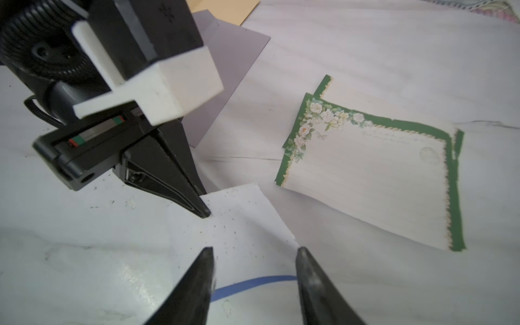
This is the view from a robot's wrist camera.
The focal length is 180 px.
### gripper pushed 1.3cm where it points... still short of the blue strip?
yes

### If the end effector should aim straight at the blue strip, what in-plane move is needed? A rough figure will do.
3cm to the left / 8cm down

